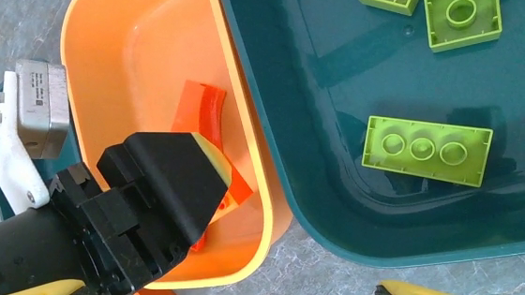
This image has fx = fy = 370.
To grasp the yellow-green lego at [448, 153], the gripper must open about 0.031 metres.
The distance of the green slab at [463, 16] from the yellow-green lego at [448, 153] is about 0.073 metres.
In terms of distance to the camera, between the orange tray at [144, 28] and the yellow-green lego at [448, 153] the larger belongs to the orange tray.
